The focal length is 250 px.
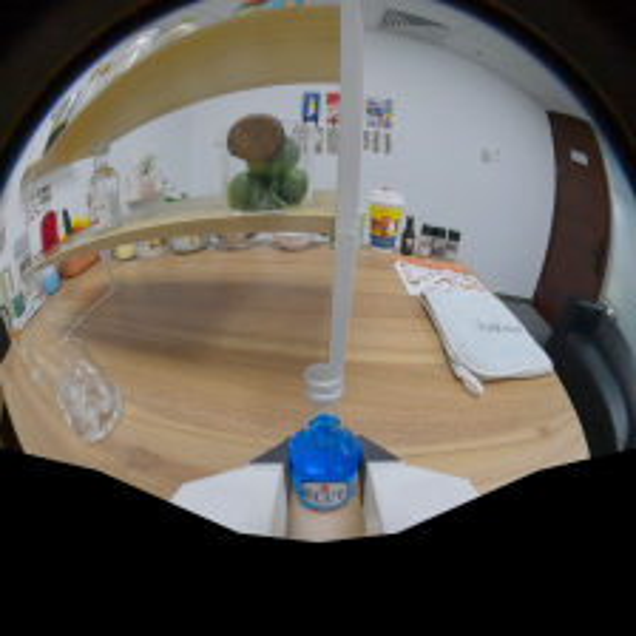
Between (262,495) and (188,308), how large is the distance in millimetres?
339

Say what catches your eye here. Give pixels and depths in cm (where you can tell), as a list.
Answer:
- wooden table [228, 356]: 26.3 cm
- grey cap [325, 379]

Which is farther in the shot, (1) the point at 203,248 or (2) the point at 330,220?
(1) the point at 203,248

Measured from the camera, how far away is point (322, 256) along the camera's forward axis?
0.53 m

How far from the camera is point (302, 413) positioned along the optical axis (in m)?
0.21

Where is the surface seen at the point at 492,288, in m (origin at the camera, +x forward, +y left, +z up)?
(2.025, -1.749, 0.317)

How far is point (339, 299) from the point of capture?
0.487 feet

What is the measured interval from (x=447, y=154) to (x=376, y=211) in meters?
1.66

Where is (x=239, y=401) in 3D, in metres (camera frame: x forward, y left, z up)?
(0.213, 0.072, -0.076)

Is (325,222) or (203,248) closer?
(325,222)

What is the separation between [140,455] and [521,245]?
280.2cm

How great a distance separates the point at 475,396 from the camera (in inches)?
8.51

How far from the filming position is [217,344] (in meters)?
0.28

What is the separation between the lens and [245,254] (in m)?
0.55

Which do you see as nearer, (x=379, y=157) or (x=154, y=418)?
(x=154, y=418)

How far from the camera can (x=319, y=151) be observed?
1553 mm

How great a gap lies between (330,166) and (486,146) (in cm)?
141.1

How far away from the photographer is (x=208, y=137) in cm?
146.8
